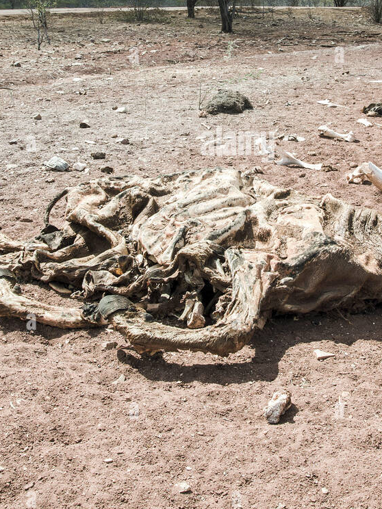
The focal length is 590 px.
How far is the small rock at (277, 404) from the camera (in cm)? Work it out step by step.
Opposite edges: (288, 391), (268, 423)
Physical span ≈ 17.6 cm
Span in pixels = √((288 − 268)² + (423 − 391)²) = 38 px
Distance from the camera = focal length × physical span ÷ span in pixels = 590 × 17.6 ÷ 38 = 273.3 cm
